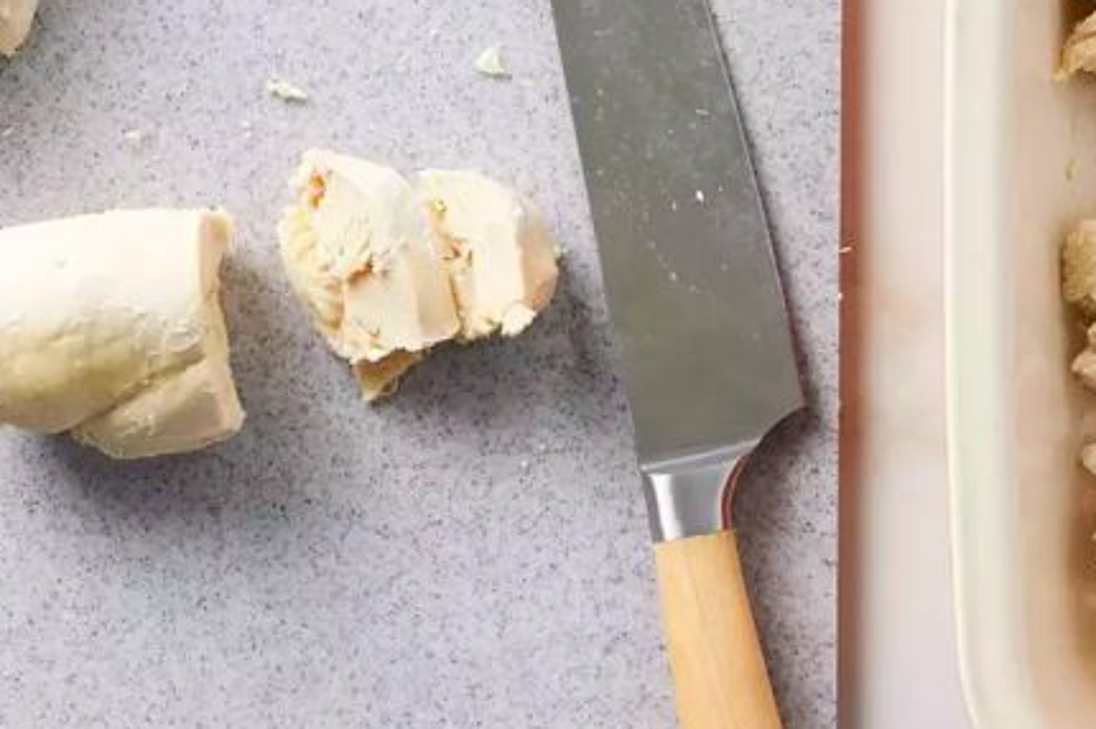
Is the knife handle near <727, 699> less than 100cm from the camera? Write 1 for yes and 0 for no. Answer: 1
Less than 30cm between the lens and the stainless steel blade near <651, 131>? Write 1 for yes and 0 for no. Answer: 0
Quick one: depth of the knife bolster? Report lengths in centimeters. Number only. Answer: 75.4
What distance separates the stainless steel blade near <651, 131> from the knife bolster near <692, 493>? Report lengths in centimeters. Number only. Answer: 9.0
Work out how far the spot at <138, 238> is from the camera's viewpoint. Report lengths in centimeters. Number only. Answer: 74.6
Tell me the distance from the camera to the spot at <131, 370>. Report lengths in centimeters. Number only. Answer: 74.0
